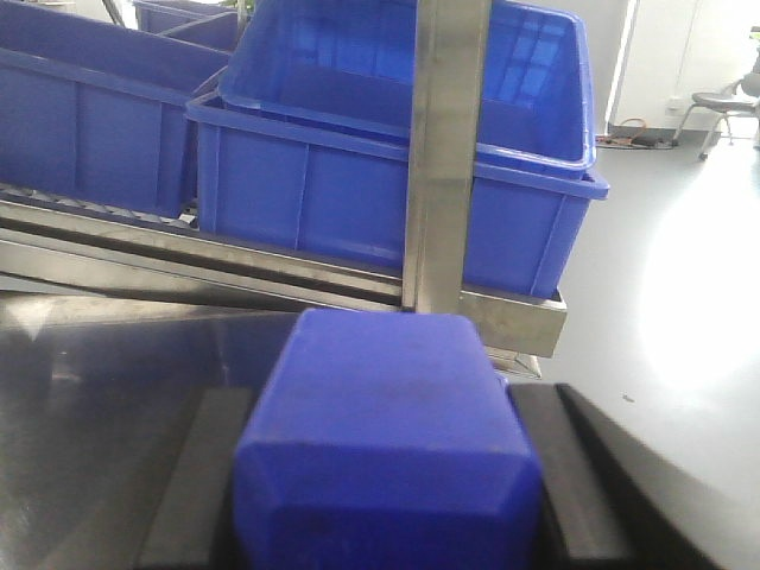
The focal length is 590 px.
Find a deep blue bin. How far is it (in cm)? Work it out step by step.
Position in the image: (386, 456)
Endpoints: (241, 439), (527, 439)
Size in pixels = 527 - 241 = 286 px
Real size: about 3.8 cm
Depth = focal length * real size / size in pixels = 590 * 3.8 / 286 = 7.8 cm
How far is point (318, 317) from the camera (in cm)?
12.0
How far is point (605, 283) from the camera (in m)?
2.275
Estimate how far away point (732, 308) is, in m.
2.130
